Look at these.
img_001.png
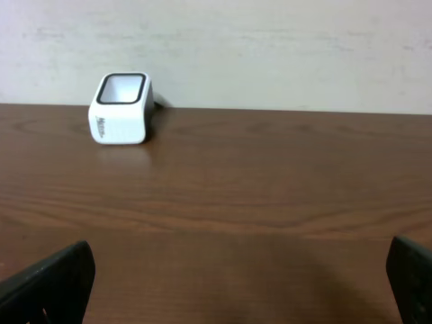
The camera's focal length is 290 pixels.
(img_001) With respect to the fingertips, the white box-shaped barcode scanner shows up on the left side of the frame.
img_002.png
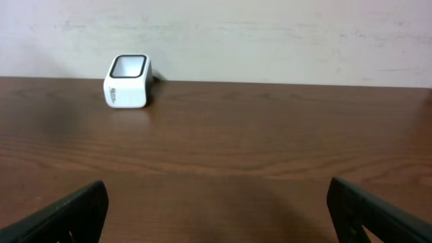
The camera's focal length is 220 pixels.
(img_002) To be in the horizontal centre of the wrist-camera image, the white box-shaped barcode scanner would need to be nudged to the right.
